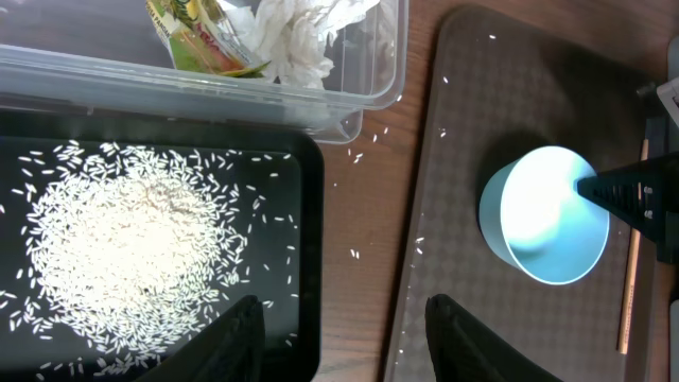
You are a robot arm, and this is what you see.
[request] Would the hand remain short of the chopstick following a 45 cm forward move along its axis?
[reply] No
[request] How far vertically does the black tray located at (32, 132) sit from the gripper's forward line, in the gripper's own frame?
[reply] 0.6 cm up
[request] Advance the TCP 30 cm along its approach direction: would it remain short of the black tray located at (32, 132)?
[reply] No
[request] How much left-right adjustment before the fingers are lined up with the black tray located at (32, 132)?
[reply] 21.2 cm to the left
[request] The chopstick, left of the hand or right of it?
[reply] Right
